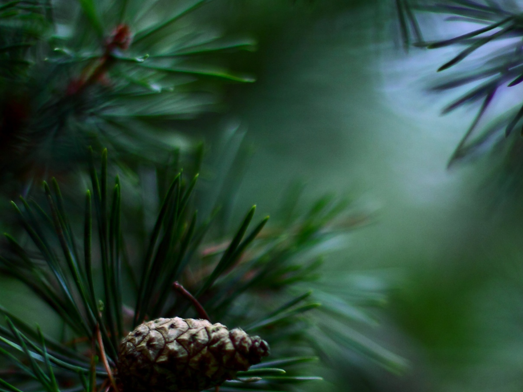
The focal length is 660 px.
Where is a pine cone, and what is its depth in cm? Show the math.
Location: (182, 358)
Endpoints: (116, 371), (266, 342)
Span in pixels = √((266 − 116)² + (371 − 342)²) = 153 px
True span ≈ 4.3 cm
Depth = focal length × true span ÷ span in pixels = 660 × 4.3 ÷ 153 = 18.5 cm
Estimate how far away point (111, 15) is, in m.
0.237
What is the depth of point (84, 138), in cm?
23.9
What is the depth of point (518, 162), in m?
0.281
